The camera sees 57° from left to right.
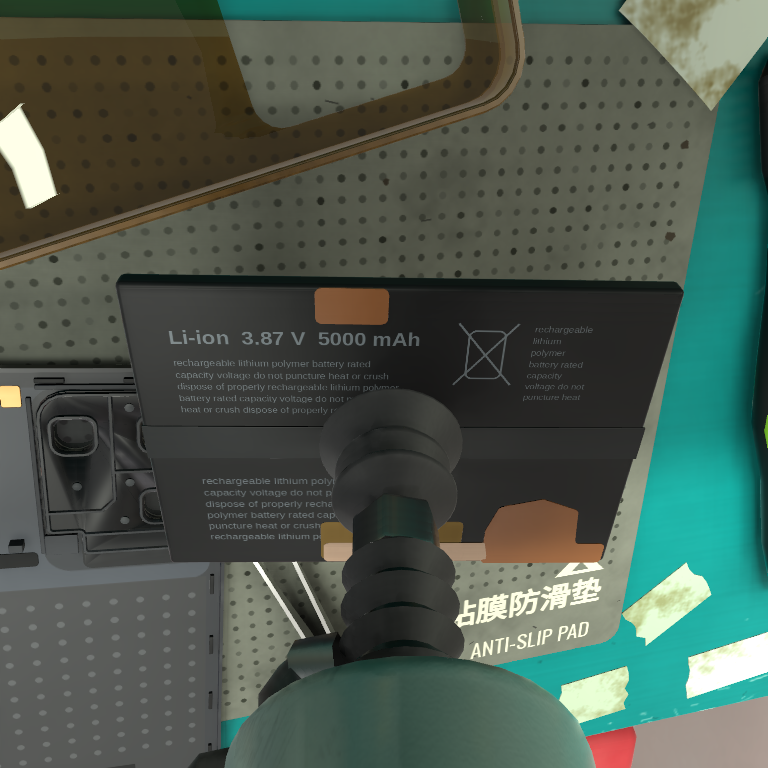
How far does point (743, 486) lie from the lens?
8.91 inches

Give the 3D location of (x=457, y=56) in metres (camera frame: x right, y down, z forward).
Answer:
(0.015, -0.068, 0.148)

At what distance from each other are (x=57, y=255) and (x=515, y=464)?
3.94 inches

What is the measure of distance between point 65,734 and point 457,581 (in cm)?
11.6

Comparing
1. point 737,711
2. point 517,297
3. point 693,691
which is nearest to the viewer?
point 517,297

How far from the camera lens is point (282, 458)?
12.5cm

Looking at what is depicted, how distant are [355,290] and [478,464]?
4.1 centimetres

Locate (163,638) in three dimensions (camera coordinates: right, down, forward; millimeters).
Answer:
(-59, 68, 190)

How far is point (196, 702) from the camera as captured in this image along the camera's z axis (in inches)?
7.95

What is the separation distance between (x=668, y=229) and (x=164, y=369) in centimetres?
12.9

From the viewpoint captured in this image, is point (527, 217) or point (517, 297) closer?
point (517, 297)

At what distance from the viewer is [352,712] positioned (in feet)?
0.211

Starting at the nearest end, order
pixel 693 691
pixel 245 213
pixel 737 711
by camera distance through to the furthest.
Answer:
pixel 245 213 < pixel 693 691 < pixel 737 711

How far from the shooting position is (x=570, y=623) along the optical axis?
23.0 cm

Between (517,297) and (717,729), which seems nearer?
(517,297)

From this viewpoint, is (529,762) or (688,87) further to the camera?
(688,87)

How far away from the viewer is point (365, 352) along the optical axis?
11.3 cm

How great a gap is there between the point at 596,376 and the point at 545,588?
0.402ft

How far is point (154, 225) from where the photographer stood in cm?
14.7

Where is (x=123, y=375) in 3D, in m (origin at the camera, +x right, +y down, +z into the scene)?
(-0.057, -0.002, 0.157)

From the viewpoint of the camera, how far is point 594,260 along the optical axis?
0.176 m

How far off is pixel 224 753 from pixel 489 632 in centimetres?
15.1

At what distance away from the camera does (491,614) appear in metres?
0.219
